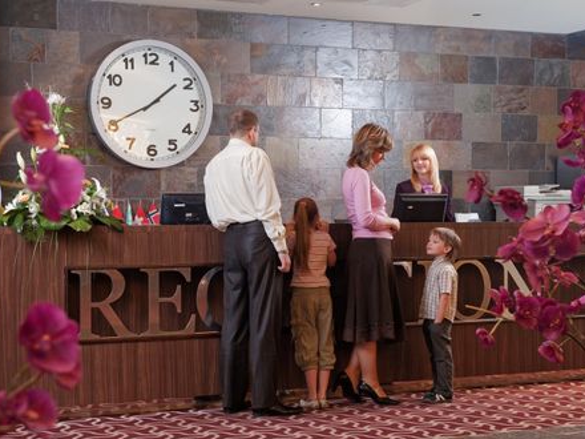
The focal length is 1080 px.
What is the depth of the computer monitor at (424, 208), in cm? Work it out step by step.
Edge pixels: (393, 208), (448, 208)
True size ≈ 35.0 cm
Apparent size = 448 − 393 = 55 px
Depth = focal length × true size ÷ apparent size = 1080 × 35.0 ÷ 55 = 687.3 cm
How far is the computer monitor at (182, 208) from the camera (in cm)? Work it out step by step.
Edge pixels: (160, 210), (206, 210)
True size ≈ 27.6 cm
Apparent size = 206 − 160 = 46 px
Depth = focal length × true size ÷ apparent size = 1080 × 27.6 ÷ 46 = 648.0 cm
